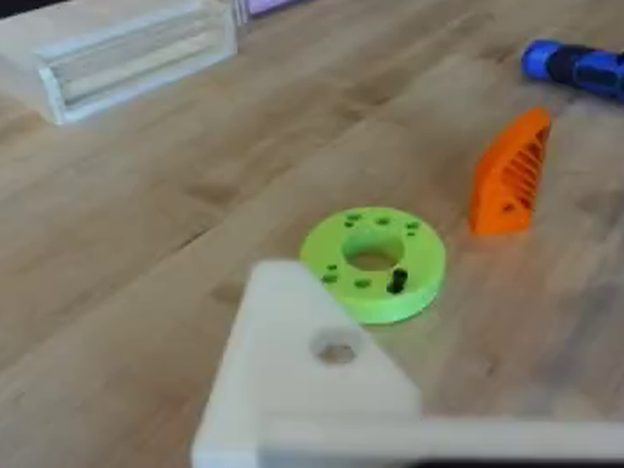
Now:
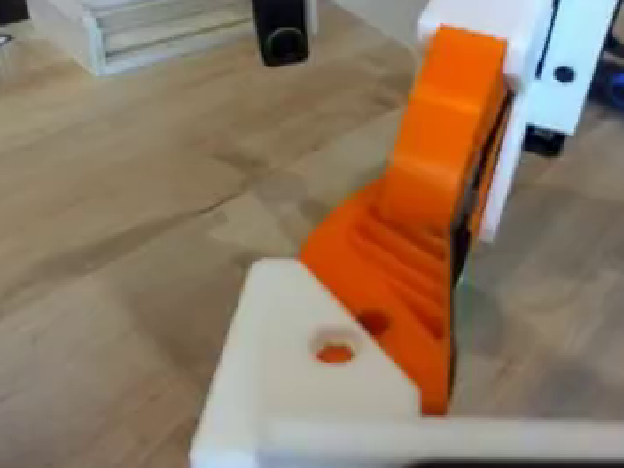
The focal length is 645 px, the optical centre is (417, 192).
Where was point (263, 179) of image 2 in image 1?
[234, 209]
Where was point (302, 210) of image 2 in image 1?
[275, 235]
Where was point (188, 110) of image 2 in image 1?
[154, 148]
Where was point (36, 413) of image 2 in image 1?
out of view
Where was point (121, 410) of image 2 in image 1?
[109, 462]
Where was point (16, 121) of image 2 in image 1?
out of view
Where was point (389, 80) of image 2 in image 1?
[353, 92]
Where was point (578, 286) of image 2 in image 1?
[559, 276]
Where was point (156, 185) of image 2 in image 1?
[128, 228]
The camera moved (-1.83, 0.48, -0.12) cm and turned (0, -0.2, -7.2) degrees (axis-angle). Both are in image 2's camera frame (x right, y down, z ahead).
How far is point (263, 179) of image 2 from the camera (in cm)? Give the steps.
Same point in image 1: (234, 209)
Lens distortion: small
Corrected for the turn = (234, 209) rotated by (0, 0.2, 7.2) degrees = (236, 186)
Parallax in x = 236 - 263 = -27 px
Pixels from centre = 236 - 417 = -181 px
Depth = (focal length × move right - pixels from centre × move ahead) / parallax = (645 × (-1.83) - (-181) × (-0.12)) / (-27) = (-1180.35 - 21.72) / (-27) = -1202.07 / (-27) = 44.5 cm
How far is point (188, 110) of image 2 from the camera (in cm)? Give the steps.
Same point in image 1: (154, 148)
Lens distortion: small
Corrected for the turn = (154, 148) rotated by (0, 0.2, 7.2) degrees = (164, 116)
Parallax in x = 164 - 188 = -24 px
Pixels from centre = 164 - 417 = -253 px
Depth = (focal length × move right - pixels from centre × move ahead) / parallax = (645 × (-1.83) - (-253) × (-0.12)) / (-24) = (-1180.35 - 30.36) / (-24) = -1210.71 / (-24) = 50.4 cm
